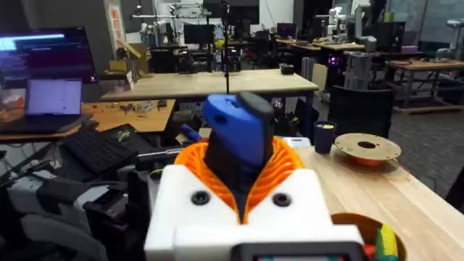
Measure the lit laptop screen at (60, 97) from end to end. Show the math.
Actual span ~ 37.9 cm
Opposite edges: (26, 97), (80, 97)
Apparent span = 80 - 26 = 54 px
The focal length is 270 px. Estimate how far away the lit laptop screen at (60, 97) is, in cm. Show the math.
Depth = focal length * actual span / apparent span = 270 * 37.9 / 54 = 189.5 cm
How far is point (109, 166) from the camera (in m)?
0.838
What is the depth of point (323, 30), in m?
5.347
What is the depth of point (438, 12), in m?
4.350
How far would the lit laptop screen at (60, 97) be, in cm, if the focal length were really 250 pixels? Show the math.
Depth = focal length * actual span / apparent span = 250 * 37.9 / 54 = 175.5 cm
